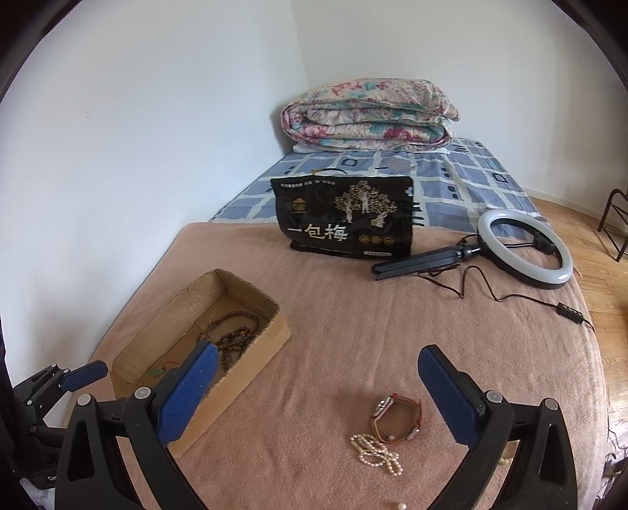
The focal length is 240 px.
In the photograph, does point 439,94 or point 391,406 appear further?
point 439,94

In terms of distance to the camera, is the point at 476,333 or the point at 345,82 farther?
the point at 345,82

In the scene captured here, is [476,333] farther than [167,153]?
No

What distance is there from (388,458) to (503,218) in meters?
0.546

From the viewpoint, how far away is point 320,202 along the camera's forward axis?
0.382 m

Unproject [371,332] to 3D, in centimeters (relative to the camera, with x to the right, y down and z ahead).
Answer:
(7.6, 8.1, 31.7)

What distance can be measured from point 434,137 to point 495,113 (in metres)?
0.662

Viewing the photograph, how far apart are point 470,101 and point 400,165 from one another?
0.818m

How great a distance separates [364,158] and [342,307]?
0.718 metres

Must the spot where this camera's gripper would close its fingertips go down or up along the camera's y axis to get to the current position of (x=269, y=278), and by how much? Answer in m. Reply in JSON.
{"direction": "up", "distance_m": 0.026}

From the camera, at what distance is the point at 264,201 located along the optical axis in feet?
2.284

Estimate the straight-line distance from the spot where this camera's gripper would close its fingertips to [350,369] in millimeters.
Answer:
179

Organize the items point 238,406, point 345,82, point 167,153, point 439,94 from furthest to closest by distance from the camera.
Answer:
point 345,82, point 439,94, point 167,153, point 238,406

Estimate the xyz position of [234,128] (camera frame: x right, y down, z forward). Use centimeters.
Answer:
(-28.9, -51.3, 71.4)

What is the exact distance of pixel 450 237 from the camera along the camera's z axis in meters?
0.423

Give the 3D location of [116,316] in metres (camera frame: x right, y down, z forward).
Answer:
(-0.474, 0.106, 0.424)

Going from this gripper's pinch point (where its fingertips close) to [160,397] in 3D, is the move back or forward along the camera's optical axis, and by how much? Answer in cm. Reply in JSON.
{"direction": "back", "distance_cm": 6.7}

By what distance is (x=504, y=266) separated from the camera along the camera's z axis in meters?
0.336

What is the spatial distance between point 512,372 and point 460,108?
4.600 ft

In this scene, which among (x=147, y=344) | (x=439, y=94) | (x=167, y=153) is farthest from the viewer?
(x=439, y=94)

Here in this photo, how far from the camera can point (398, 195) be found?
1.067ft

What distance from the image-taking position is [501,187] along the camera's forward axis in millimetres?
595

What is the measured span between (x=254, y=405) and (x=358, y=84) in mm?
1056

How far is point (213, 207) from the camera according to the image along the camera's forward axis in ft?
2.321

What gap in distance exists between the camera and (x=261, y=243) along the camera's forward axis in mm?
506

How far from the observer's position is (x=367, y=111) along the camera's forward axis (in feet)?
2.621

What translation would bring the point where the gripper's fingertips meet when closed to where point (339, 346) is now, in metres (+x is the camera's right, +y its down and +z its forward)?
(0.030, 0.062, 0.179)
